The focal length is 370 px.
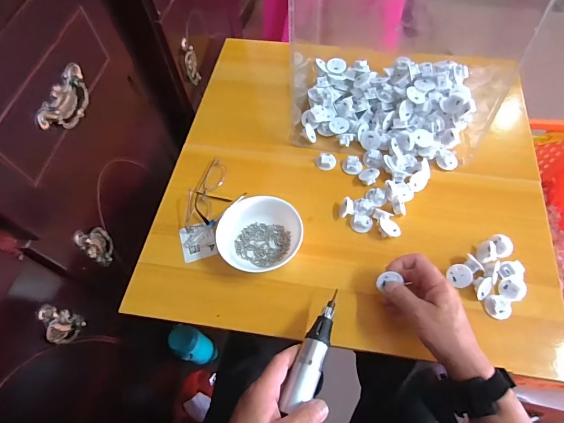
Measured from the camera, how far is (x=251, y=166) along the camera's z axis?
62.4cm

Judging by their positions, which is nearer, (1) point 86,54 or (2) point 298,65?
(1) point 86,54

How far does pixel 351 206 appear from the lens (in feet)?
1.783

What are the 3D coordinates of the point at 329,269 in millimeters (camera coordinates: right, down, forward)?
(69, 83, 524)

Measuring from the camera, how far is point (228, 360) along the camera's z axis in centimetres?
58.7

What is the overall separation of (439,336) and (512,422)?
0.098 m

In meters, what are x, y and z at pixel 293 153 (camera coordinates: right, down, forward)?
(0.021, -0.098, 0.626)

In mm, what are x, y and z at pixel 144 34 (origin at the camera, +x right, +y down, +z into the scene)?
(-205, -266, 564)

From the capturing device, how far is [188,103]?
2.241ft

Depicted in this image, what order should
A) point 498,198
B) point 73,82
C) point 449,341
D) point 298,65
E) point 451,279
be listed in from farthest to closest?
point 298,65, point 498,198, point 451,279, point 73,82, point 449,341

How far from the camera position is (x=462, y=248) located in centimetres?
52.6

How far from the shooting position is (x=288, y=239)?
0.534 meters

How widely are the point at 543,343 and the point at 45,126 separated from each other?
25.55 inches

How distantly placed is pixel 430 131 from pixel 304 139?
20.7cm

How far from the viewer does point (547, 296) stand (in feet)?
1.585

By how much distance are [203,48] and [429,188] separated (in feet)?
1.676

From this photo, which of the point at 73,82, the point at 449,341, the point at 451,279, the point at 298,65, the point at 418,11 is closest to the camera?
the point at 449,341

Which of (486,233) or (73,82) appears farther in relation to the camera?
(486,233)

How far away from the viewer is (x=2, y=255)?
39.3 cm

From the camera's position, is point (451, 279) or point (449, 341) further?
point (451, 279)

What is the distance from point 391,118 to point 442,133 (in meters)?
0.089

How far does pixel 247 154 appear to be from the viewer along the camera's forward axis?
63.4 cm

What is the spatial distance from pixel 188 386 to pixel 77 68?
0.693 m
